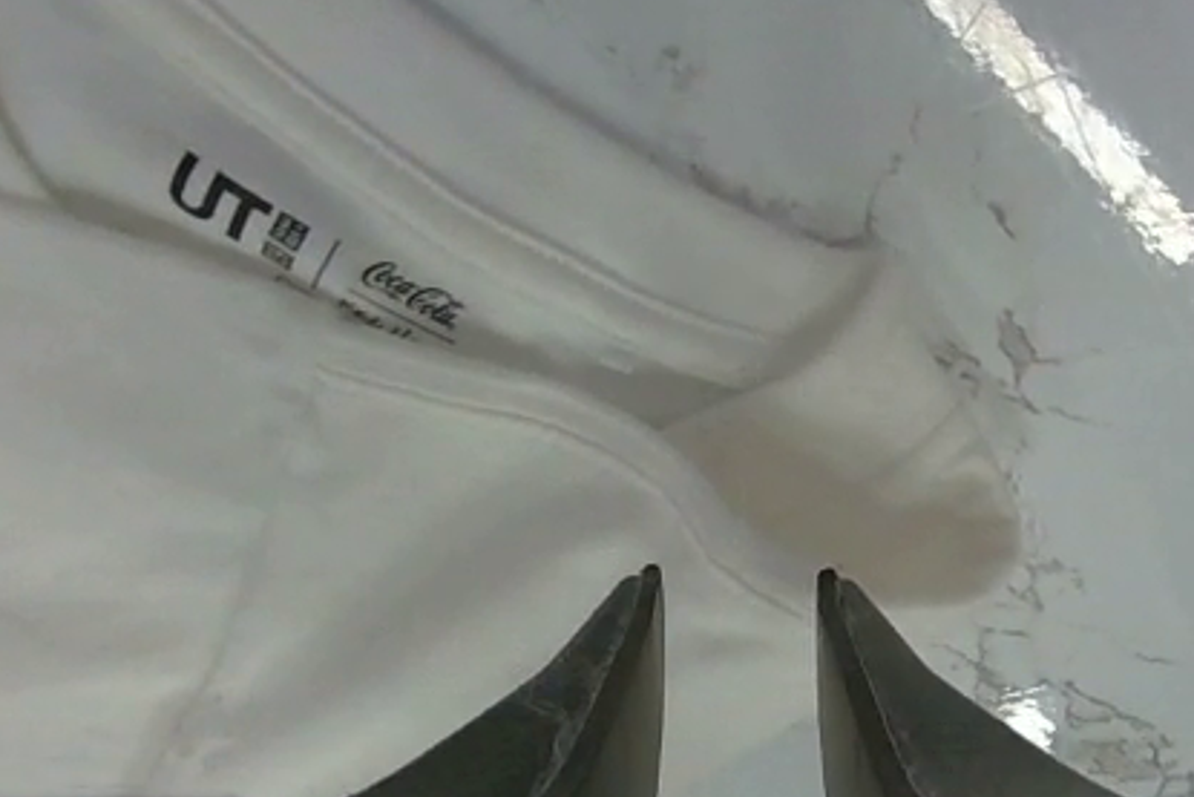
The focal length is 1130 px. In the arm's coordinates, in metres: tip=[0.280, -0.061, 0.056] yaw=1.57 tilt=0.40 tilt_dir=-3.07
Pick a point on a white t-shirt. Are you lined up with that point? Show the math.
White t-shirt: at (286, 369)
Going straight down, the gripper lands at: (747, 438)
Offset right in the picture ≈ -0.075 m
Offset up in the picture ≈ 0.014 m
Picture right, in the arm's axes = (cos(yaw), sin(yaw)) = (cos(1.57), sin(1.57)) = (0.001, 1.000)
Picture up, in the arm's axes = (-sin(yaw), cos(yaw)) = (-1.000, 0.001)
Move = offset right × picture right + offset up × picture up = -0.075 × (0.001, 1.000) + 0.014 × (-1.000, 0.001) = (-0.014, -0.075) m
Target = tip + move = (0.280, -0.061) + (-0.014, -0.075) = (0.266, -0.136) m
Length of the move = √((-0.014)² + (-0.075)²) = 0.076 m
Lined up (within 0.02 m)? 0.076 ≥ 0.02, so no
